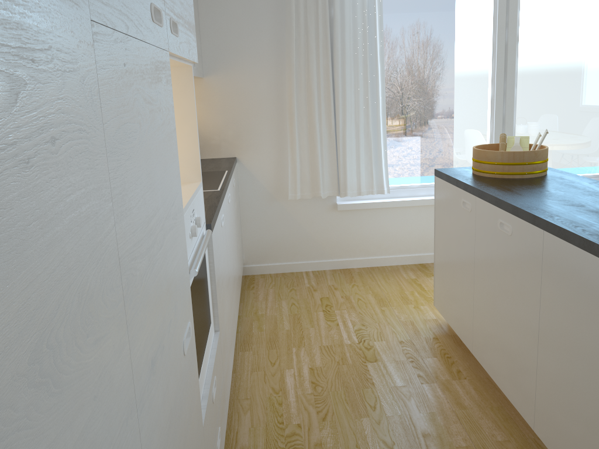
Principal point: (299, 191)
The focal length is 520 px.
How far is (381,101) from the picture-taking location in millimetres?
3898

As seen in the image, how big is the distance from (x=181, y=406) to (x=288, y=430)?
120 centimetres

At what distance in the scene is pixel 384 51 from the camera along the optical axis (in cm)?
385

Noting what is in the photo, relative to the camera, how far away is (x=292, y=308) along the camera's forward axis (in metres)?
3.47

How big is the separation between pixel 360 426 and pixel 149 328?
5.30ft

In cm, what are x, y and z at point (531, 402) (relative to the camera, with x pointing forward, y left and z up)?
(201, -90, -82)

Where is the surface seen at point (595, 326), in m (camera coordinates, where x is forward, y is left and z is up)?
(1.59, -0.91, -0.41)

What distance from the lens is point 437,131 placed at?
13.5 ft

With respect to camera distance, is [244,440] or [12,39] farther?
[244,440]

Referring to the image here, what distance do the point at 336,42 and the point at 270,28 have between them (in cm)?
50

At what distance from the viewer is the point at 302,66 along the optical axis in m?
3.79

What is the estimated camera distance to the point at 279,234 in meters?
4.09

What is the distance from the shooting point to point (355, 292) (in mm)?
3687

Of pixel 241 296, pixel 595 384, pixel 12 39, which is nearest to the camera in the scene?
pixel 12 39

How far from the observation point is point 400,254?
13.8ft

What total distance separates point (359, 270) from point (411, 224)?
56 cm

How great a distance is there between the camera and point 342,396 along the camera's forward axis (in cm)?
246

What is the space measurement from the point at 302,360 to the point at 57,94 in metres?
2.47

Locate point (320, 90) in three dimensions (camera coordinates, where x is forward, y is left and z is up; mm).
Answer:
(3818, -153, 745)

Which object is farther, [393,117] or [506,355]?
[393,117]

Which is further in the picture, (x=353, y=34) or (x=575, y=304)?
(x=353, y=34)

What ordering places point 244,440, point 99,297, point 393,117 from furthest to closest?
point 393,117, point 244,440, point 99,297

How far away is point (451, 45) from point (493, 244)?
2.22m
